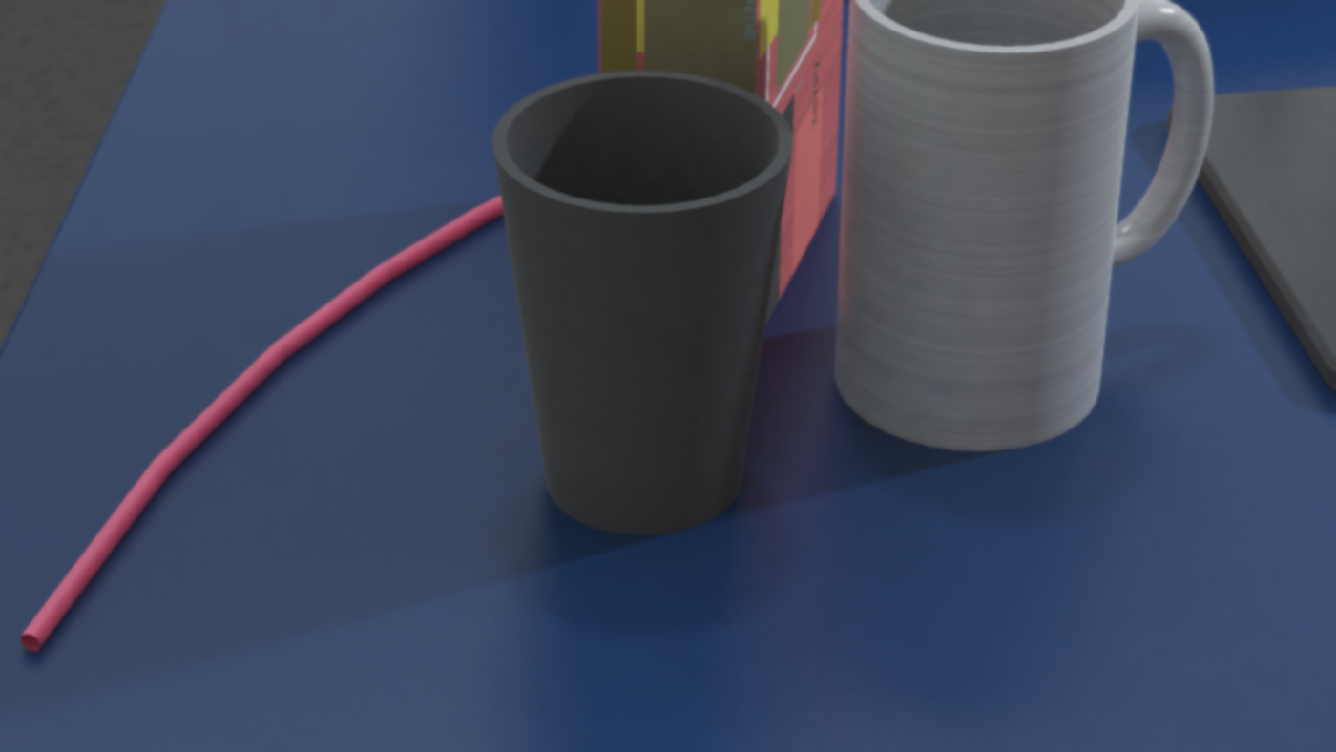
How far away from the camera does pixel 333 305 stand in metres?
0.74

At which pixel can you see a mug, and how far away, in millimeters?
[996,206], 652 millimeters

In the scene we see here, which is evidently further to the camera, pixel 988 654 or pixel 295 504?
pixel 295 504

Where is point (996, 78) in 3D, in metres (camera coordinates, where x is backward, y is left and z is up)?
(-0.634, -0.074, 0.067)

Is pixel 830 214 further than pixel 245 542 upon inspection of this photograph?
Yes

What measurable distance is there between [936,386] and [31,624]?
0.22 m

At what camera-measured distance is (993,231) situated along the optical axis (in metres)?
0.66

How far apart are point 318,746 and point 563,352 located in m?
0.10

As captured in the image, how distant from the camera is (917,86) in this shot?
64.2 cm

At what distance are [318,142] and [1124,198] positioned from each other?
0.23 metres

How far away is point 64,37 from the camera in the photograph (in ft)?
7.42

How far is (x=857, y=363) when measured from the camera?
69.6 centimetres

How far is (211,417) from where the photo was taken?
69.3 cm

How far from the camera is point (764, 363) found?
0.72 m

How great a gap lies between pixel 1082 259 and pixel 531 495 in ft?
0.47

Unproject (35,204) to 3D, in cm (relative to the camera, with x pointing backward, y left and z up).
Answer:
(-203.1, 45.8, 12.4)

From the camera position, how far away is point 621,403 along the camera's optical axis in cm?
63.5

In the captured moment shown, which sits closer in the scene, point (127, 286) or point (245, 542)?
point (245, 542)
